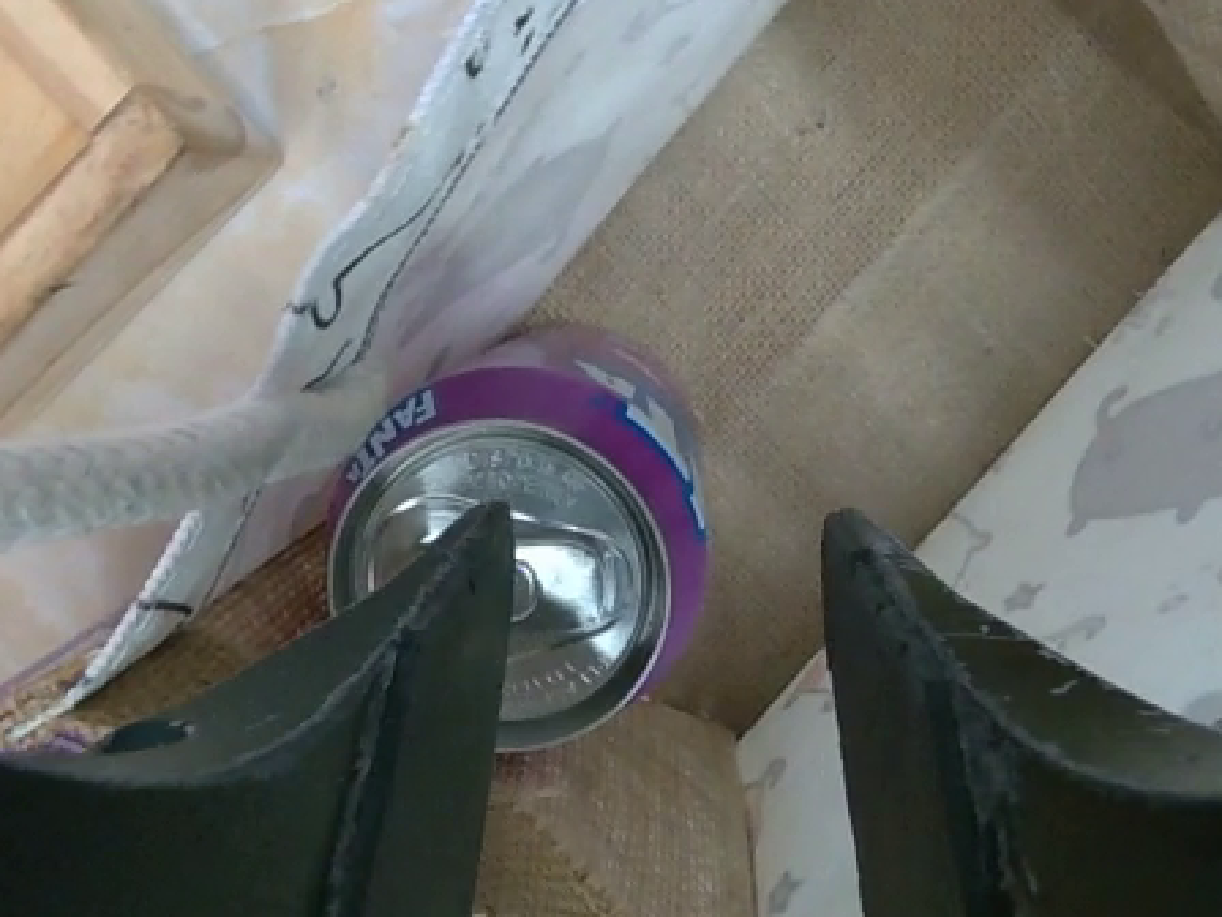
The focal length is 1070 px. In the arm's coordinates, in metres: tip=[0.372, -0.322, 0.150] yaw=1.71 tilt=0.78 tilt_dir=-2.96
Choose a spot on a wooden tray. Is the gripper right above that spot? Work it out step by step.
Wooden tray: at (4, 151)
Spot straight below the gripper: (676, 512)
Gap right in the picture ~ -0.175 m
Gap up in the picture ~ 0.073 m
Picture right, in the arm's axes = (cos(yaw), sin(yaw)) = (cos(1.71), sin(1.71)) = (-0.139, 0.990)
Picture up, in the arm's axes = (-sin(yaw), cos(yaw)) = (-0.990, -0.139)
Move = gap right * picture right + gap up * picture up = -0.175 * (-0.139, 0.990) + 0.073 * (-0.990, -0.139) = (-0.048, -0.183) m
Target = tip + move = (0.372, -0.322) + (-0.048, -0.183) = (0.324, -0.505) m
Distance to move = sqrt((-0.048)**2 + (-0.183)**2) = 0.189 m
Lined up (within 0.02 m)? 0.189 >= 0.02, so no
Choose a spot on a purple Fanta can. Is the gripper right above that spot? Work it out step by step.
Purple Fanta can: at (568, 427)
Spot straight below the gripper: (676, 512)
Gap right in the picture ~ -0.016 m
Gap up in the picture ~ 0.013 m
Picture right, in the arm's axes = (cos(yaw), sin(yaw)) = (cos(1.71), sin(1.71)) = (-0.139, 0.990)
Picture up, in the arm's axes = (-sin(yaw), cos(yaw)) = (-0.990, -0.139)
Move = gap right * picture right + gap up * picture up = -0.016 * (-0.139, 0.990) + 0.013 * (-0.990, -0.139) = (-0.011, -0.018) m
Target = tip + move = (0.372, -0.322) + (-0.011, -0.018) = (0.361, -0.340) m
Distance to move = sqrt((-0.011)**2 + (-0.018)**2) = 0.021 m
Lined up (within 0.02 m)? 0.021 >= 0.02, so no
